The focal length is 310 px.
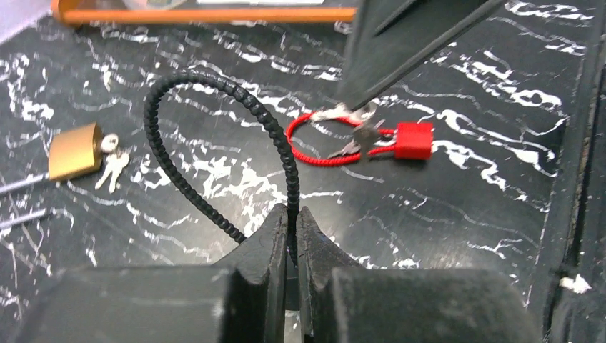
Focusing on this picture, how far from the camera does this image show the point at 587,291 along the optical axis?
0.732 feet

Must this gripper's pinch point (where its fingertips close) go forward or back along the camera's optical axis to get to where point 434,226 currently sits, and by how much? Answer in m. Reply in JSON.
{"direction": "forward", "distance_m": 0.106}

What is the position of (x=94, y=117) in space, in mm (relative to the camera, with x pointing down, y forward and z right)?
(-65, 352, -233)

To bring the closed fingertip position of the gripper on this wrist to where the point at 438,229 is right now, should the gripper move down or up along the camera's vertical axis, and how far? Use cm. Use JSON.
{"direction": "down", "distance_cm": 2.8}

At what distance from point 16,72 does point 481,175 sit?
573mm

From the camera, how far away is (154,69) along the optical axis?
0.386 meters

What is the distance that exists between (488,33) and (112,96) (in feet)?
1.511

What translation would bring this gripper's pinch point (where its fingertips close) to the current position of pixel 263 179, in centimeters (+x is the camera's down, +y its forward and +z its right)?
(-1.3, 14.2, -3.0)

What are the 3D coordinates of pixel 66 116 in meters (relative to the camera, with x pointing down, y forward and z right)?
(-0.068, 0.356, -0.270)

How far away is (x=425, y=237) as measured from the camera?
25.1 cm

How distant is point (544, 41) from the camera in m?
0.357

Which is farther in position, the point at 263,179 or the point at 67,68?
the point at 67,68

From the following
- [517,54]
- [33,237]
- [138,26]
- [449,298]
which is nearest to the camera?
[449,298]

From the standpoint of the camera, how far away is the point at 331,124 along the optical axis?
1.044ft

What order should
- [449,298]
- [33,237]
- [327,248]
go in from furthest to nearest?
[33,237]
[327,248]
[449,298]

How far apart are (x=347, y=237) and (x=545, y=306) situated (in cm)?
14.9

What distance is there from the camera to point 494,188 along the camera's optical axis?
268 millimetres

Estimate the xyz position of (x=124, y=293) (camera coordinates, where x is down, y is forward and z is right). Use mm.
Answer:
(12, 32, -18)

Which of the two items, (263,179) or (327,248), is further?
(263,179)

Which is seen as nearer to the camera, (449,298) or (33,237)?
(449,298)

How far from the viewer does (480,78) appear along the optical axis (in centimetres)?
33.5

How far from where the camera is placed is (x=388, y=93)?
33.4cm

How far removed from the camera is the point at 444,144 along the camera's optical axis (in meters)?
0.295

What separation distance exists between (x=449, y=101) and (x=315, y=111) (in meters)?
0.140

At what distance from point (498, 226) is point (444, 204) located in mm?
44

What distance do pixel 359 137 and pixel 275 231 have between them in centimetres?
21.5

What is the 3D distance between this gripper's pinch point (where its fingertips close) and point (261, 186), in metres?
0.142
